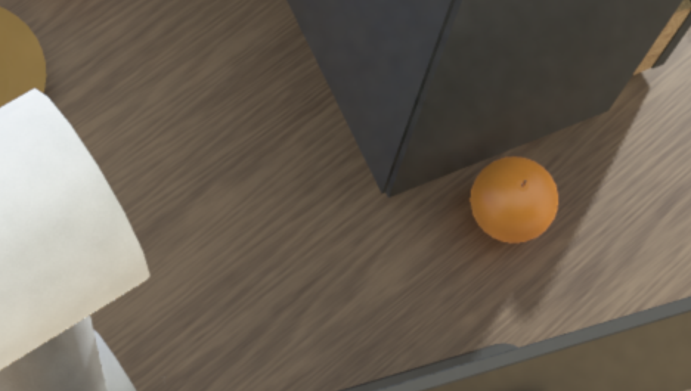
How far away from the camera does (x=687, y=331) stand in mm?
851

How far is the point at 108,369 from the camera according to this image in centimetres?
97.7

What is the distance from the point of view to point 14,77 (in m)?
1.239

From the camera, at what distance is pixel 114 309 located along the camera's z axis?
118.2 centimetres

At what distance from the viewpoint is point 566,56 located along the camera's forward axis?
43.34 inches

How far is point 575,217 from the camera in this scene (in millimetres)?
1253

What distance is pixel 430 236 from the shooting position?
1234 millimetres
